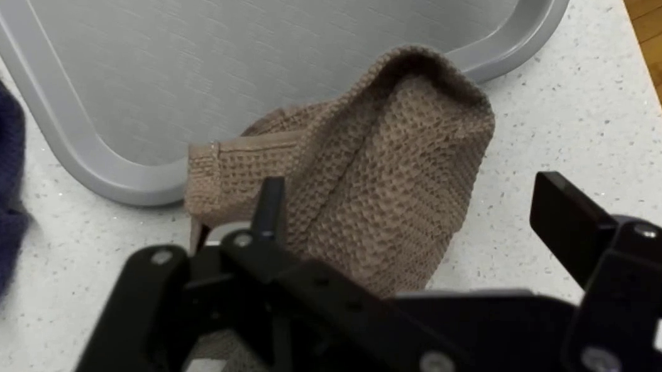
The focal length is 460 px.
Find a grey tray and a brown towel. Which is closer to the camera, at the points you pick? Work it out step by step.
Grey tray: pixel (175, 25), depth: about 26.1 cm
Brown towel: pixel (376, 151), depth: about 21.2 cm
Compare the depths: 21.2 < 26.1
Closer to the camera: brown towel
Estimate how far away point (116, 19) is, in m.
0.261
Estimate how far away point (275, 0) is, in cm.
25.8
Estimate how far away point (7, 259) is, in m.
0.284
